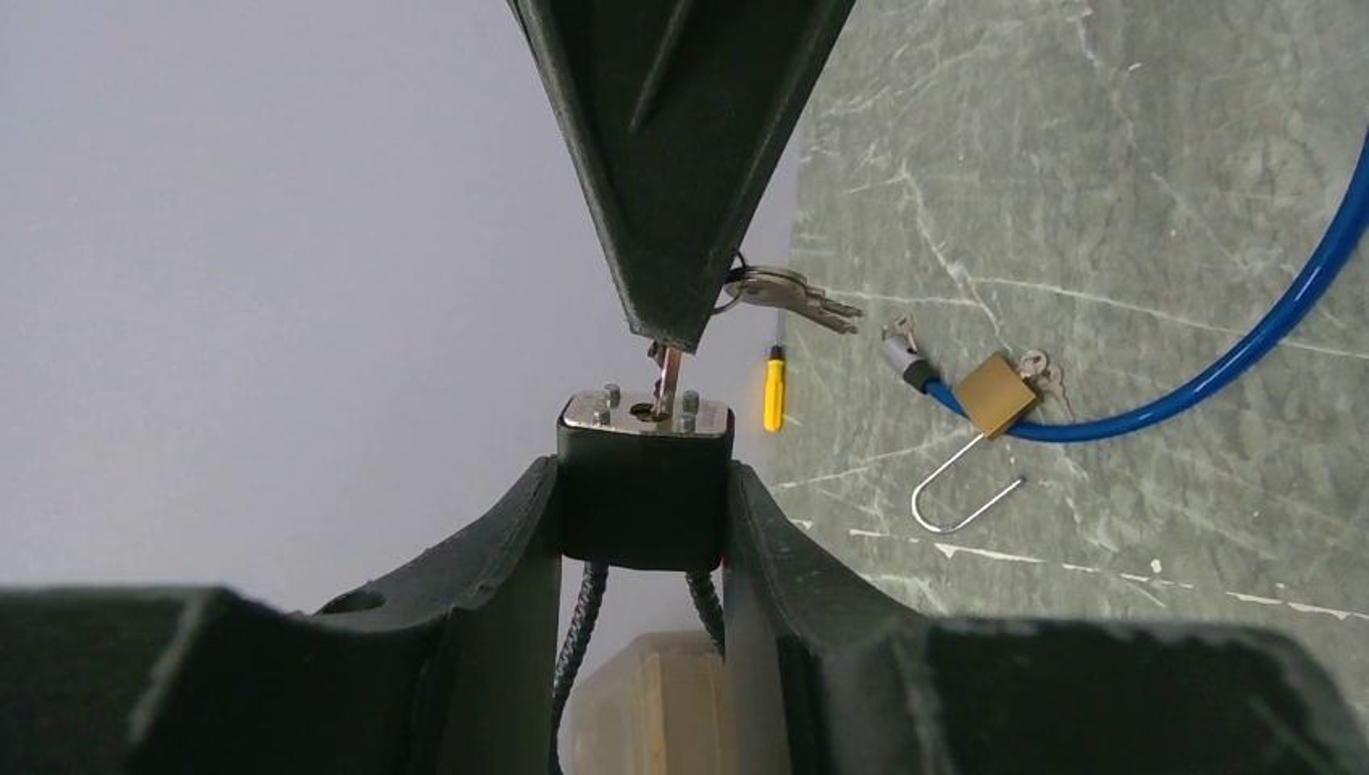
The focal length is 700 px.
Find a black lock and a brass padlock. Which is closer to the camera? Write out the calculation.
Black lock: at (643, 464), depth ≈ 13.0 cm
Brass padlock: at (995, 396), depth ≈ 50.8 cm
Depths: 13.0 < 50.8
Closer: black lock
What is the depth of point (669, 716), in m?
0.522
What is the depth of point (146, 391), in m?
0.572
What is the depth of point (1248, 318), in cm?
38.0
